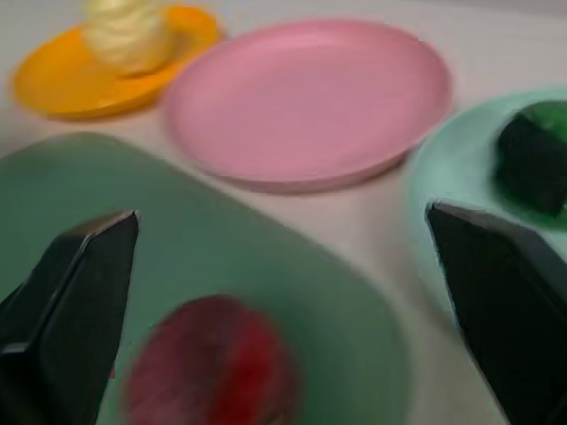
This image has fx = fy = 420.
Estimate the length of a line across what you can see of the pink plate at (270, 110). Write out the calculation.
True size ≈ 18.3 cm
Edges: (168, 127), (450, 82)
Size in pixels = √((450 − 168)² + (127 − 82)²) = 286 px
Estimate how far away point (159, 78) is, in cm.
36.4
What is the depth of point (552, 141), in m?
0.179
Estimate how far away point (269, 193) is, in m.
0.245
